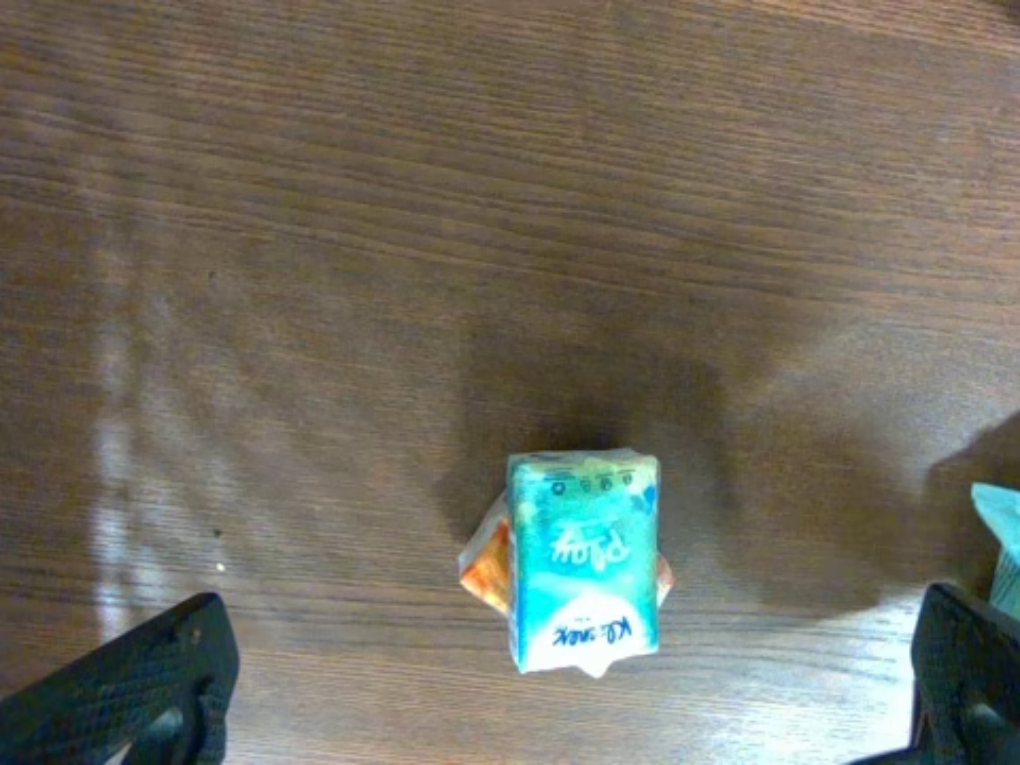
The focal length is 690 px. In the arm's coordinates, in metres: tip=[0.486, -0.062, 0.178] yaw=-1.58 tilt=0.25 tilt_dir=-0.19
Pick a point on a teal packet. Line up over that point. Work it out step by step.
Teal packet: at (581, 491)
Going straight down, the gripper lands at: (555, 372)
Error right in the picture ≈ 0.008 m
Error up in the picture ≈ -0.032 m
Picture right, in the arm's axes = (cos(yaw), sin(yaw)) = (cos(-1.58), sin(-1.58)) = (-0.009, -1.000)
Picture up, in the arm's axes = (-sin(yaw), cos(yaw)) = (1.000, -0.009)
Move = error right × picture right + error up × picture up = 0.008 × (-0.009, -1.000) + (-0.032) × (1.000, -0.009) = (-0.032, -0.008) m
New position = tip + move = (0.486, -0.062) + (-0.032, -0.008) = (0.454, -0.070) m
Length of the move = √((-0.032)² + (-0.008)²) = 0.033 m
Lined up before the move (within 0.02 m)? 0.033 ≥ 0.02, so no
